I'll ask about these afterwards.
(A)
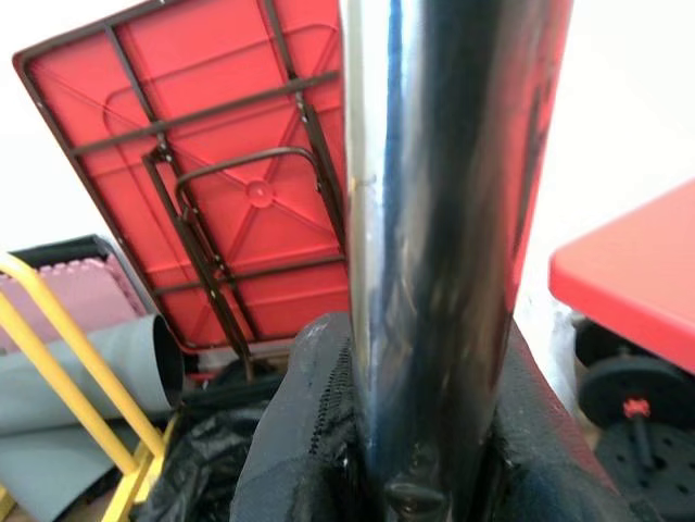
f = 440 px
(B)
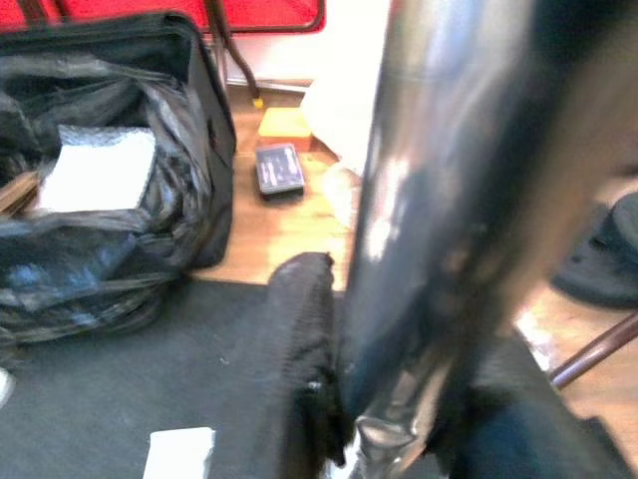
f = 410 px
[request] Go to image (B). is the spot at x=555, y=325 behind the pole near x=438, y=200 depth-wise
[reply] yes
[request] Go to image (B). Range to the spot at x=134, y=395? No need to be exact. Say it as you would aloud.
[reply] fifty-four centimetres
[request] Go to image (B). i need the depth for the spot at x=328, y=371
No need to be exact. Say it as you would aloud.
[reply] six centimetres
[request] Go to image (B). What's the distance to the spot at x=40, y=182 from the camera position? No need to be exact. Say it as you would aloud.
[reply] sixty-two centimetres
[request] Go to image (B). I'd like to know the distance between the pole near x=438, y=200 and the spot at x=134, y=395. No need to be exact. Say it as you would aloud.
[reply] sixty centimetres
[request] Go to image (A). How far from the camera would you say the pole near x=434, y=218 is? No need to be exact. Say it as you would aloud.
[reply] five centimetres
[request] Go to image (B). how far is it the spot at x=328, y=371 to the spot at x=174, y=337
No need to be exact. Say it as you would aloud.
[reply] fifty-nine centimetres
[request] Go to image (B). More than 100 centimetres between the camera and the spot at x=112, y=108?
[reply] no
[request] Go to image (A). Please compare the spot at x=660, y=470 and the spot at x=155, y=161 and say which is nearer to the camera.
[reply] the spot at x=660, y=470
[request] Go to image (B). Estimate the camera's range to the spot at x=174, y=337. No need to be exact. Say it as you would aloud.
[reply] fifty-nine centimetres
